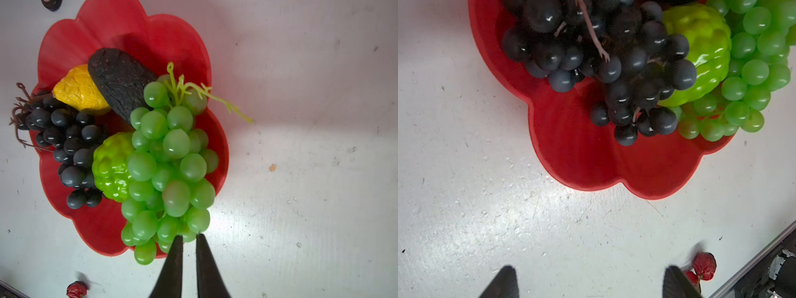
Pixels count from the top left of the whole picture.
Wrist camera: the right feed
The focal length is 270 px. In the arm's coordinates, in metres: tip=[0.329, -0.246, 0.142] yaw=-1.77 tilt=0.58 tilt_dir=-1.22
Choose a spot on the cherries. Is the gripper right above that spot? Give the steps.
Cherries: at (702, 264)
Where the gripper would land: (500, 173)
Error right in the picture ≈ 0.224 m
Error up in the picture ≈ -0.140 m
Picture right, in the arm's axes = (cos(yaw), sin(yaw)) = (cos(-1.77), sin(-1.77)) = (-0.198, -0.980)
Picture up, in the arm's axes = (-sin(yaw), cos(yaw)) = (0.980, -0.198)
Move = error right × picture right + error up × picture up = 0.224 × (-0.198, -0.980) + (-0.140) × (0.980, -0.198) = (-0.182, -0.192) m
Goal = tip + move = (0.329, -0.246) + (-0.182, -0.192) = (0.147, -0.438) m
Length of the move = √((-0.182)² + (-0.192)²) = 0.265 m
Lined up (within 0.02 m)? 0.265 ≥ 0.02, so no
